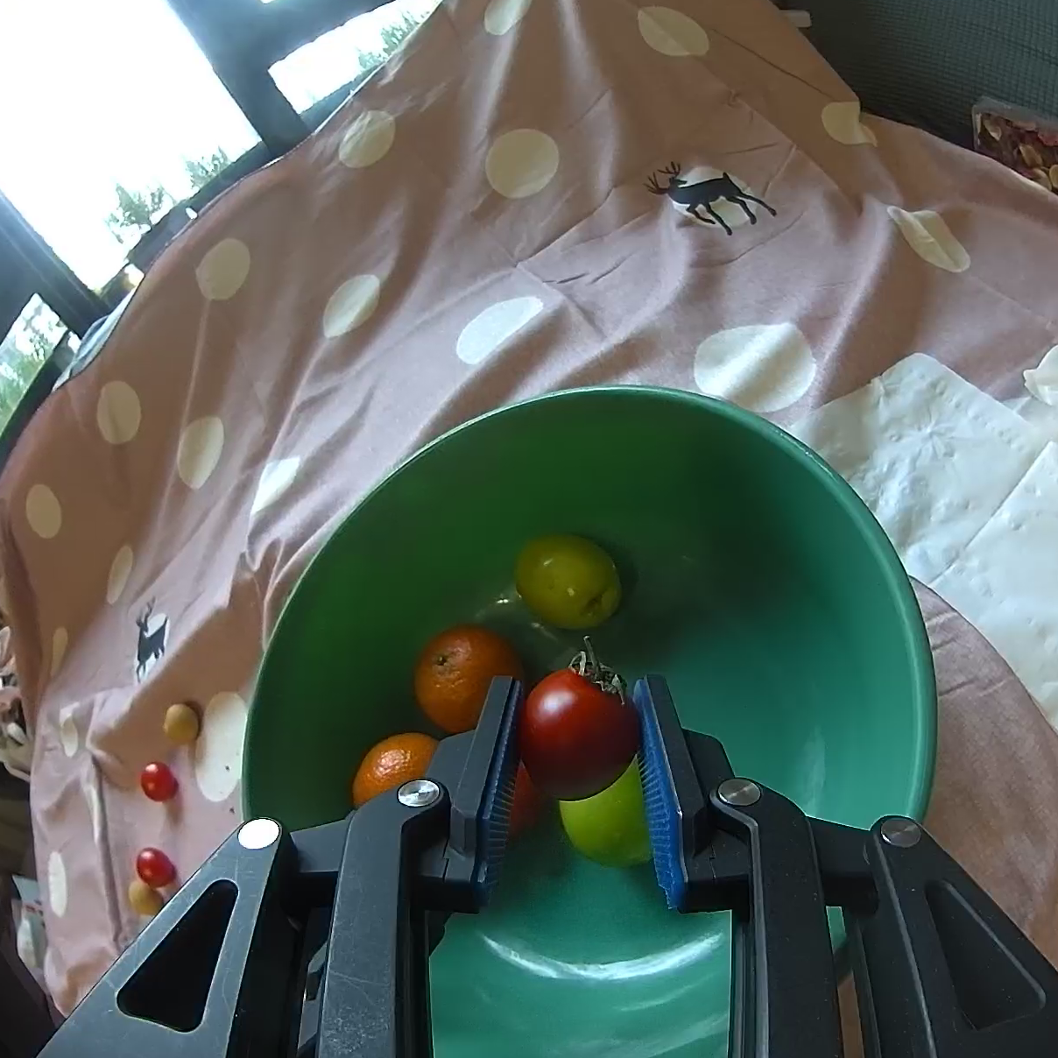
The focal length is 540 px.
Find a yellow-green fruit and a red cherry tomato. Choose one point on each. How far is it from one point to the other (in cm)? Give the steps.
Yellow-green fruit: at (568, 581), depth ≈ 19.3 cm
Red cherry tomato: at (159, 784), depth ≈ 25.1 cm
Gap in the image plane ≈ 31.1 cm
Depth gap = 25.1 - 19.3 = 5.8 cm
Distance = √(gap in the image plane² + depth gap²) = √(31.1² + 5.8²) = 31.6 cm
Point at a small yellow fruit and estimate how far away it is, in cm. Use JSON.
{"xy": [179, 724], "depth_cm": 26.5}
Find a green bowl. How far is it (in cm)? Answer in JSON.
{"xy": [768, 594], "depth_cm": 17.0}
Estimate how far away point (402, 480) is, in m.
0.189
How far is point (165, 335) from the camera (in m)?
0.406
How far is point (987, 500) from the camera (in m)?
0.177
